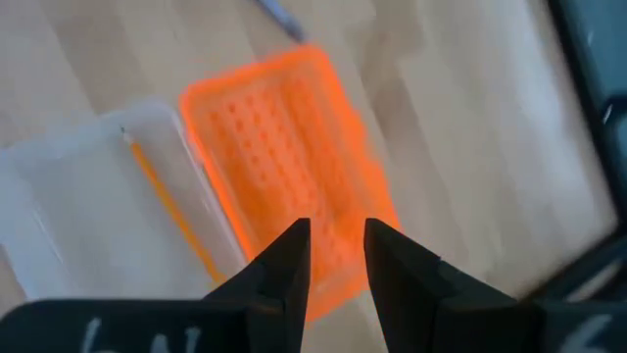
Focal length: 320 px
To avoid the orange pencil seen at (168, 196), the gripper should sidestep right.
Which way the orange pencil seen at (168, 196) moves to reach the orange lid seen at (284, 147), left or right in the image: right.
